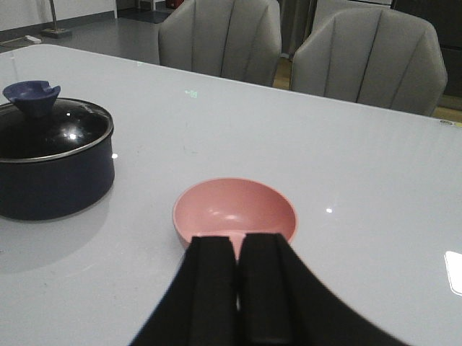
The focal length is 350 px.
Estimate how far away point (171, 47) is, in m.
1.340
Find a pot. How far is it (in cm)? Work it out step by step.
Pixel: (56, 165)
Endpoints: (57, 86), (57, 217)
Size in pixels = 217 − 86 = 131 px
Physical size ≈ 16.1 cm
Depth = focal length × physical size / size in pixels = 350 × 16.1 / 131 = 43.0 cm
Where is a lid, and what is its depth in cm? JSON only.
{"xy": [37, 133], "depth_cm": 42.1}
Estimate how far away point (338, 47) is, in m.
1.220
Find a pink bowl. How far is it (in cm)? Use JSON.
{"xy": [227, 207], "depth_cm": 45.3}
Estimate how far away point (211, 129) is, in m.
0.684
